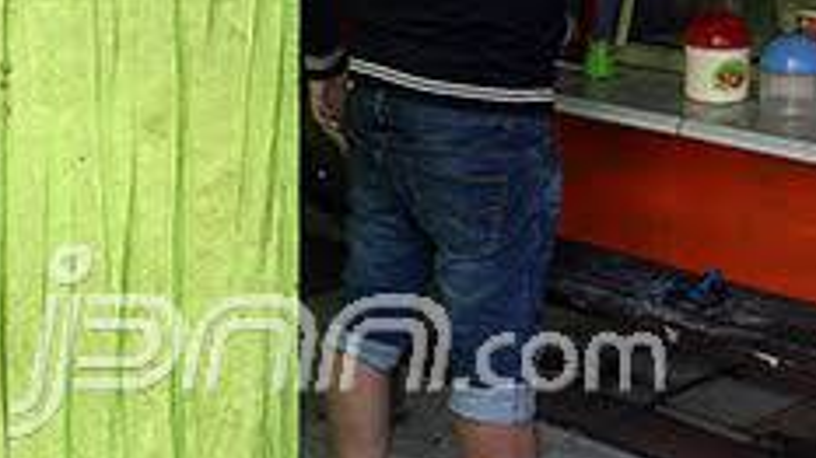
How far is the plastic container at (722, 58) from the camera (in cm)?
417.2
